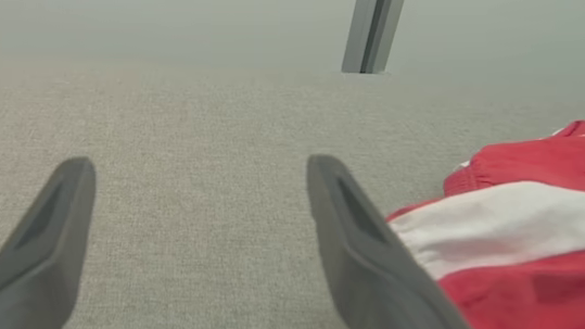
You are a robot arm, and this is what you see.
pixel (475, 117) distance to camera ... 447 millimeters.
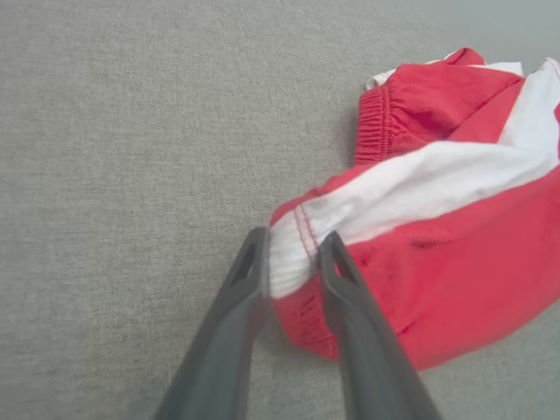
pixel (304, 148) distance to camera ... 186 millimeters.
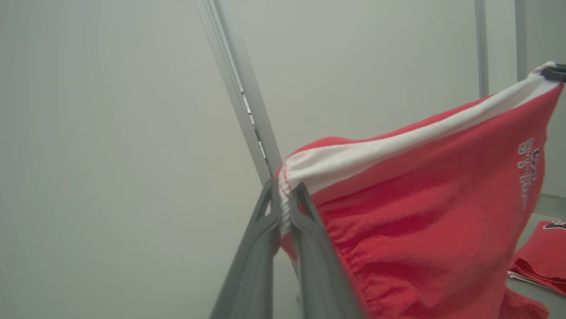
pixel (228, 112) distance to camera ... 482 millimeters.
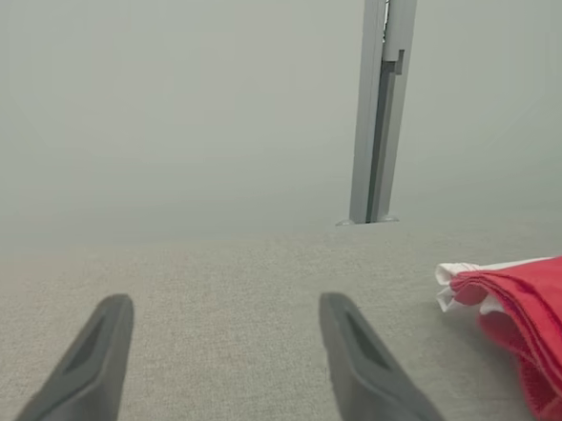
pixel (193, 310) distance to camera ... 334 millimeters.
